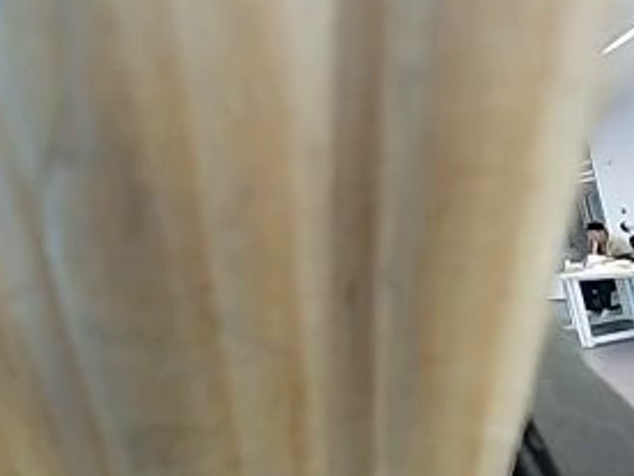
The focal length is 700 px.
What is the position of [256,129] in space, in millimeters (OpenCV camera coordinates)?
(-4, -7, 45)

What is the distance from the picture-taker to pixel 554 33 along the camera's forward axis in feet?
0.150

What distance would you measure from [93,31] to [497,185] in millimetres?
28

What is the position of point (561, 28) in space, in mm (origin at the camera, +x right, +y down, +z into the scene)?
(15, -13, 46)

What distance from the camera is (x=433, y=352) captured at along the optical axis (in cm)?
5.4

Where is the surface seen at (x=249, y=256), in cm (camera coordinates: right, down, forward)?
(-0.5, 0.1, 4.9)

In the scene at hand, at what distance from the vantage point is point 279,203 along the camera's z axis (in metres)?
0.047

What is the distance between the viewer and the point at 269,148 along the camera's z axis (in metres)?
0.045

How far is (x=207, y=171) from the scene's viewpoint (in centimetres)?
4.5

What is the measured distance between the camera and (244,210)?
0.154 ft

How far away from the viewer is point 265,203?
47mm

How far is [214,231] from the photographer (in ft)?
0.156

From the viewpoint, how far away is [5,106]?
4.2 cm
